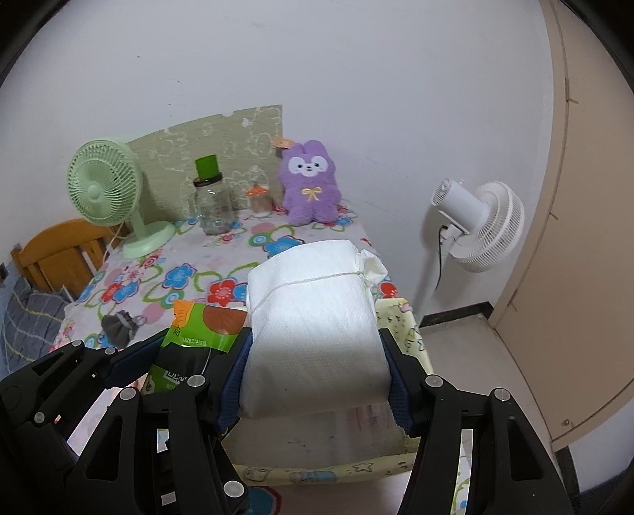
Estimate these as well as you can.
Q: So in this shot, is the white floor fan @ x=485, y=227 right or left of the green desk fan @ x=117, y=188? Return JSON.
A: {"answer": "right"}
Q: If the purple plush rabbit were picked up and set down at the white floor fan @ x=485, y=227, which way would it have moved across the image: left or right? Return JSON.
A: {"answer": "right"}
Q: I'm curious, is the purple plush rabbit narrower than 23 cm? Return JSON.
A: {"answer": true}
